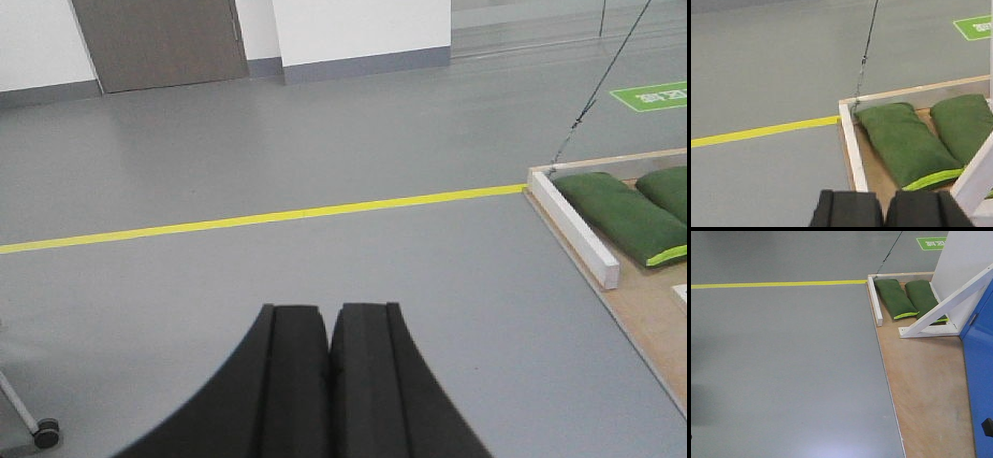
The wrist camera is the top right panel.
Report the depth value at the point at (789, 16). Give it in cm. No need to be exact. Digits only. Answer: 288
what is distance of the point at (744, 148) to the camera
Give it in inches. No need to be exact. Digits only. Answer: 71
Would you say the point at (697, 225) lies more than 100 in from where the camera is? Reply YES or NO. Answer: NO
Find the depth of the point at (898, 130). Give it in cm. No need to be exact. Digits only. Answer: 159
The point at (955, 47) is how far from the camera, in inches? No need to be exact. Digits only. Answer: 91
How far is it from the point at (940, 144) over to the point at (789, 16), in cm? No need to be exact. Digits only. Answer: 161
